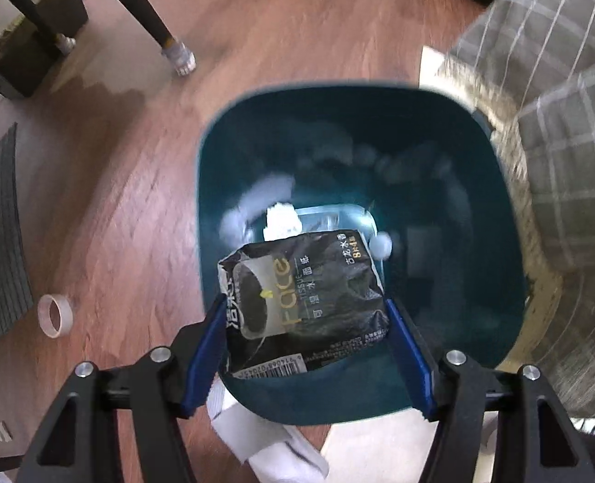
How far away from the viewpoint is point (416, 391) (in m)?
0.070

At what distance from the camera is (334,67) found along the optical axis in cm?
50.6

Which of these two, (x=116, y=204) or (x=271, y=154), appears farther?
(x=116, y=204)

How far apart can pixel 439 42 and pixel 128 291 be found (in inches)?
36.03

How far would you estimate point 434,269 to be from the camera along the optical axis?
29.7 centimetres

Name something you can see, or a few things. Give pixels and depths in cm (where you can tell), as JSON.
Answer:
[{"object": "white slipper", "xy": [281, 451], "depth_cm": 33.1}, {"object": "dark teal bin", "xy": [354, 88], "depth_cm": 18.4}, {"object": "tape roll", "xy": [54, 316]}, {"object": "table leg", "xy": [139, 1]}, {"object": "checked grey sofa cover", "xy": [585, 153]}, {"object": "black tissue pack", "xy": [304, 290], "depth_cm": 10.9}]

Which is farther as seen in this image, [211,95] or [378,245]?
[211,95]

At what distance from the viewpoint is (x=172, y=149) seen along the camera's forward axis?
1.526ft

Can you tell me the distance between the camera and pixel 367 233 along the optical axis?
1.441ft

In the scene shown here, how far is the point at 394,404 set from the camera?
0.150 metres

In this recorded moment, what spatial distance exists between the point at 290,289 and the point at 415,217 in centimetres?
27.4

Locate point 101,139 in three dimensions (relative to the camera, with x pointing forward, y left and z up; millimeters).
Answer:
(463, 417, 208)

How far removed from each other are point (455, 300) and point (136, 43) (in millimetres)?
851

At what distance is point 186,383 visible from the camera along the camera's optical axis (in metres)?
0.066

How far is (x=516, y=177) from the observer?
0.158m

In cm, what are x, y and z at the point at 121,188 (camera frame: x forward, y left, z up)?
(45.0, 33.1, 9.4)

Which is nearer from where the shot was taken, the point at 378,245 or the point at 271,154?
the point at 271,154

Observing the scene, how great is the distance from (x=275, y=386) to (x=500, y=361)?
16.3 centimetres
